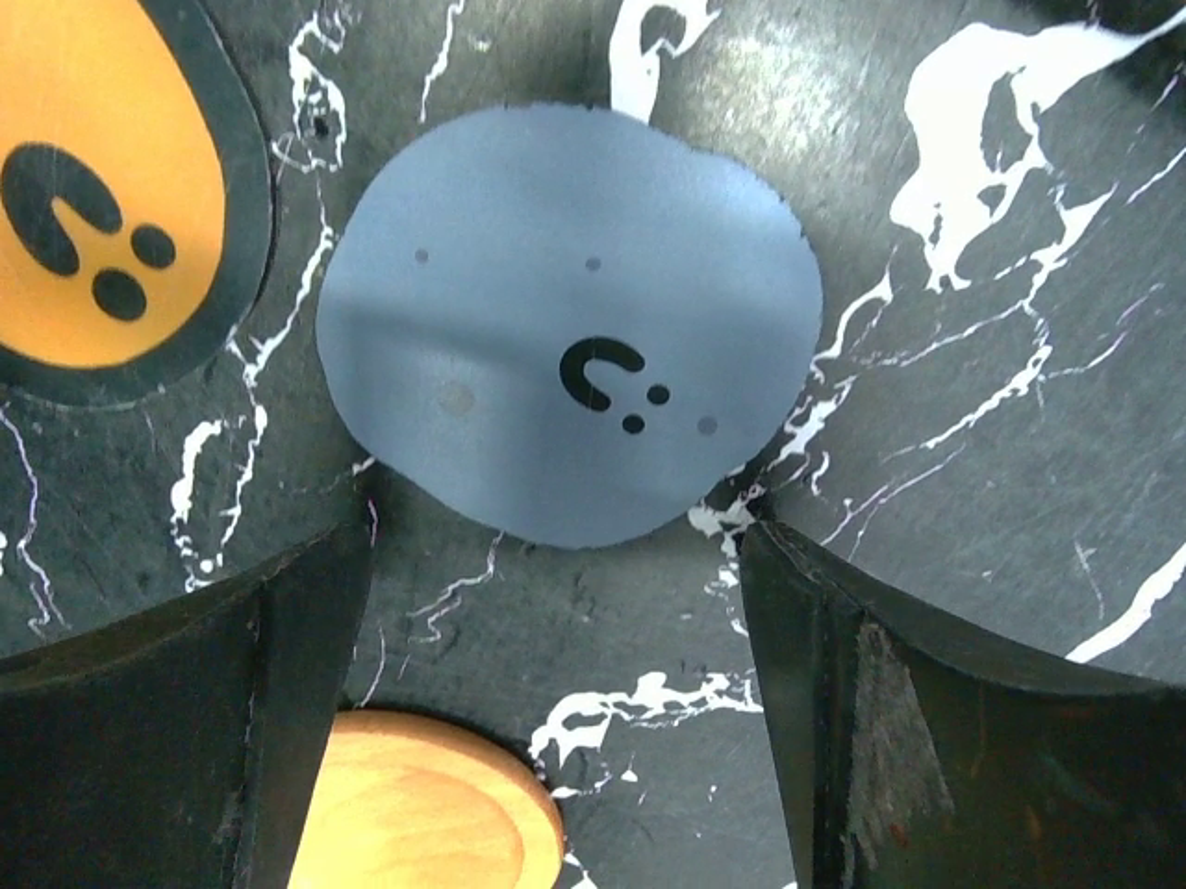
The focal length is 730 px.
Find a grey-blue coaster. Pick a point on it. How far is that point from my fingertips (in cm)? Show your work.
Where the fingertips would meet: pixel (554, 533), depth ≈ 14.9 cm
Grey-blue coaster: pixel (569, 306), depth ≈ 12.9 cm
Ahead = object depth − fingertip depth = 12.9 − 14.9 = -2.0 cm
Right of the fingertips ≈ 0.4 cm
Down from the fingertips ≈ -4.2 cm
Total distance = √(ahead² + right² + down²) = √((-2.0)² + 0.4² + (-4.2)²) = 4.7 cm
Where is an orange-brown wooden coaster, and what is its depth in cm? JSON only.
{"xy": [421, 804], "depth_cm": 18.5}
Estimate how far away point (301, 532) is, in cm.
15.4
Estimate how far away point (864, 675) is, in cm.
8.7
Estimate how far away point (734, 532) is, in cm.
15.2
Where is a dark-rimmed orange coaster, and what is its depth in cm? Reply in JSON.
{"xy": [134, 152], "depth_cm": 12.0}
